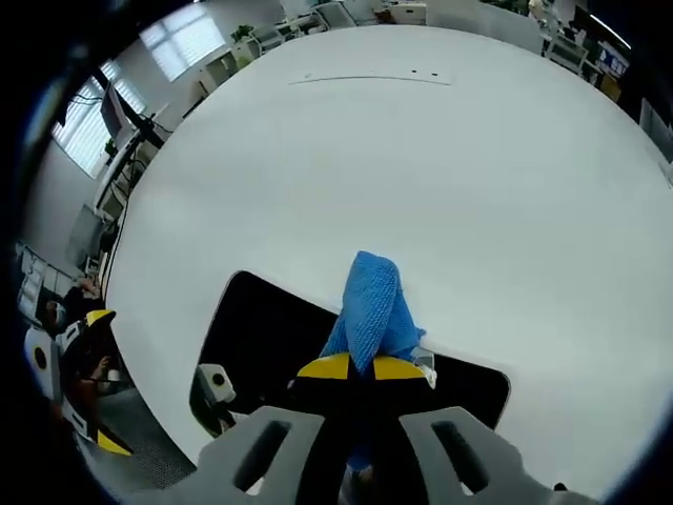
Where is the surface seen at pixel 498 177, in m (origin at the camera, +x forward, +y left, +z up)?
(0.161, -0.138, 0.072)

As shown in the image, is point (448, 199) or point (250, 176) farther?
point (250, 176)

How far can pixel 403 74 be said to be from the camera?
26.5 centimetres

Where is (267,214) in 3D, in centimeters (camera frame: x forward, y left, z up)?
(19.8, 7.7, 4.0)

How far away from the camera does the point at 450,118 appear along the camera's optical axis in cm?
20.2

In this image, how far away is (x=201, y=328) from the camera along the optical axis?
168mm

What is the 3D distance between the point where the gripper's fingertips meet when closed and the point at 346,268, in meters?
0.057

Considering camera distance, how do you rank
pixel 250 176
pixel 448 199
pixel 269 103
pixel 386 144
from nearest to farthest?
1. pixel 448 199
2. pixel 386 144
3. pixel 250 176
4. pixel 269 103

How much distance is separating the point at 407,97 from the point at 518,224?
0.712 ft

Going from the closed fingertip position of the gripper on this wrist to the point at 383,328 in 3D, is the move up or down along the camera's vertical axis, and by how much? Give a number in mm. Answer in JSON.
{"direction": "up", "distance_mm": 21}

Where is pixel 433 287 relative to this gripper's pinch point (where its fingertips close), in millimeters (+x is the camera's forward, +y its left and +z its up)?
(12, -46, 34)

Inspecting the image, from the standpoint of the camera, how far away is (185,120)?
0.473 m

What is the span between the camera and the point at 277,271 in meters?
0.170

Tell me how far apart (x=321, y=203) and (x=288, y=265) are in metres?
0.061

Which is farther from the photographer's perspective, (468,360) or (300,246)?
(300,246)

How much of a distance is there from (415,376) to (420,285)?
72mm

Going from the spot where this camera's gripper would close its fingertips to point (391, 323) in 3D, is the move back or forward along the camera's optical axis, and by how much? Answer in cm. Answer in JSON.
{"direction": "back", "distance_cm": 2.3}

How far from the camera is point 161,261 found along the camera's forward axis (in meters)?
0.221

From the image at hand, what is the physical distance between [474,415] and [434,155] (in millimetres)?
215

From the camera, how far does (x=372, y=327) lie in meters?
0.097

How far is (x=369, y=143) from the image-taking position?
0.676 feet

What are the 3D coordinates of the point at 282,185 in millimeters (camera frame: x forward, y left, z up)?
(208, 67, 71)

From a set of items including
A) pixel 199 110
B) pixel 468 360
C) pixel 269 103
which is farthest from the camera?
pixel 199 110

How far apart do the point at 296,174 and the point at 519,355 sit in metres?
0.251

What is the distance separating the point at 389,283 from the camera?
110 mm

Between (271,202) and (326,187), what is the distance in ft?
0.186

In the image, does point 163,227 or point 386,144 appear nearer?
point 386,144
